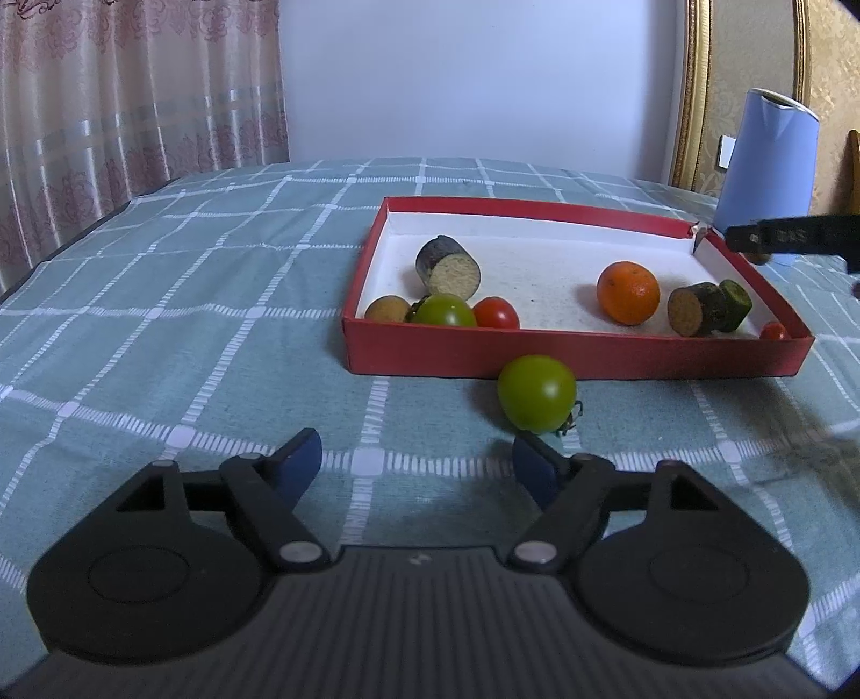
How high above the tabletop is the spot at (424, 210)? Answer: Its height is 0.9 inches.
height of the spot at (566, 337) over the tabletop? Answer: It's 1.2 inches up.
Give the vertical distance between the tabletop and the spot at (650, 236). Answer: Its height is 0.7 inches.
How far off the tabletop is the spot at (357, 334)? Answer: Its height is 1.0 inches.
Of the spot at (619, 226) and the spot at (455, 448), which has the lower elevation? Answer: It's the spot at (455, 448).
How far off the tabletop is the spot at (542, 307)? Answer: It's 0.0 inches up.
